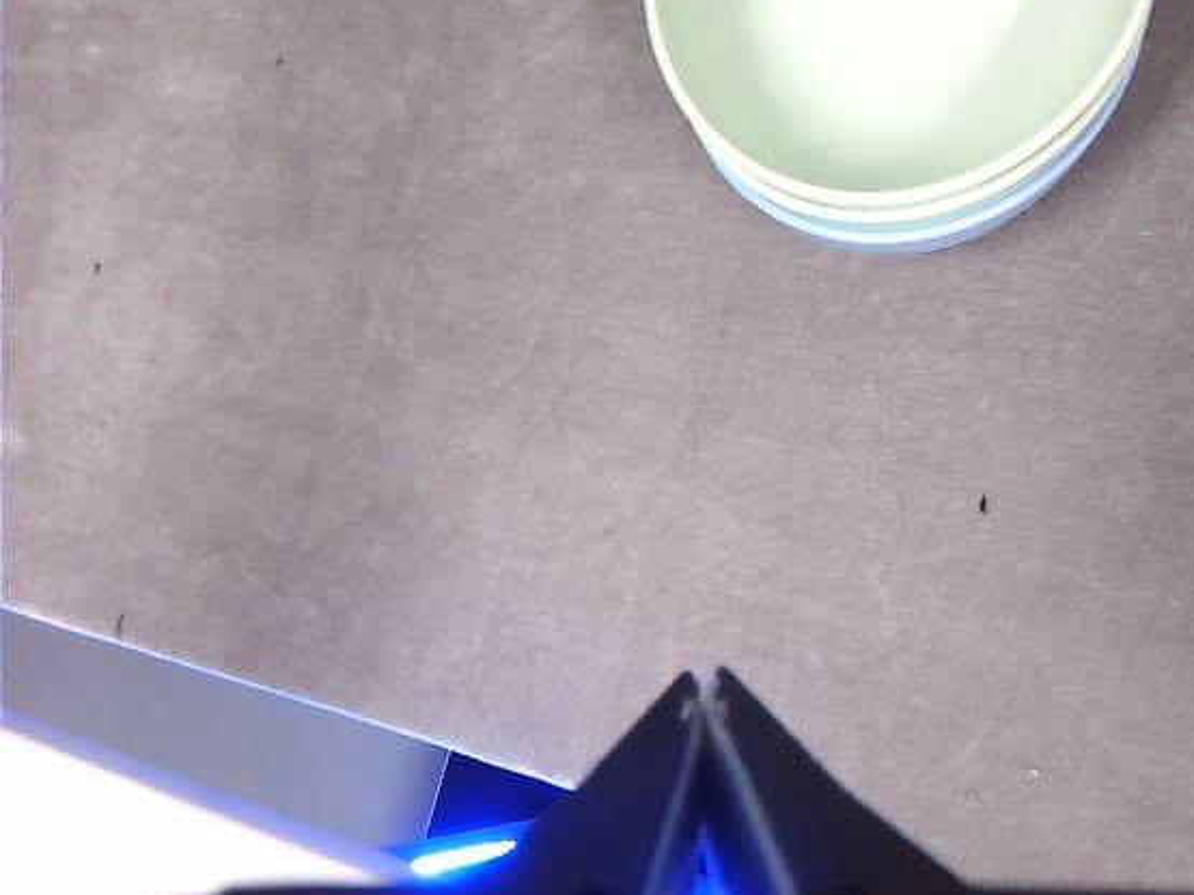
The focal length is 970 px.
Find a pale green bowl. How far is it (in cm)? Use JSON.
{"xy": [845, 100], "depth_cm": 34.1}
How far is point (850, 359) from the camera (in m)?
0.340
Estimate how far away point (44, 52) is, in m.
0.454
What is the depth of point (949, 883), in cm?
8.0
